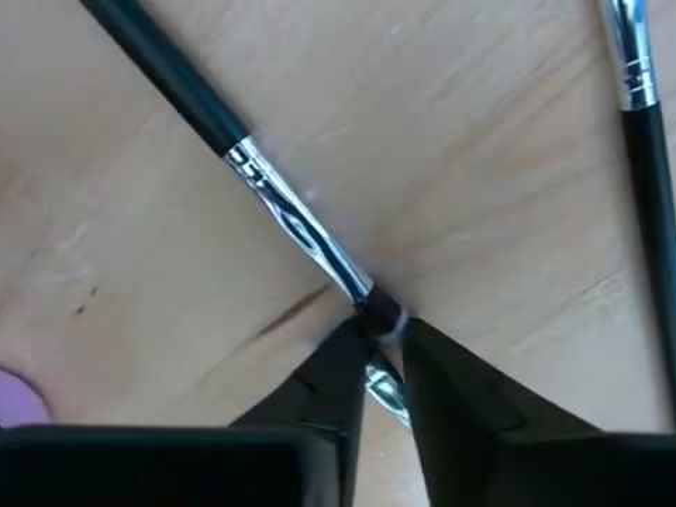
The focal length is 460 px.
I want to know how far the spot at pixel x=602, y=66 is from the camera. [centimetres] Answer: Approx. 7.8 centimetres.
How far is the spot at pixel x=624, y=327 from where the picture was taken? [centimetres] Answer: Approx. 9.9 centimetres.
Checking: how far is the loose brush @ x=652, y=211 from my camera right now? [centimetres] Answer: Approx. 8.6 centimetres.
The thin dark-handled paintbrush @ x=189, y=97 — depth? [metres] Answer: Approx. 0.083 metres.
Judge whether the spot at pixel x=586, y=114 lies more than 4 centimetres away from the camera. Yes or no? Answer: Yes.
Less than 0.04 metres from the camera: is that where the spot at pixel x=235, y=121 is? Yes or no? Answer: No.
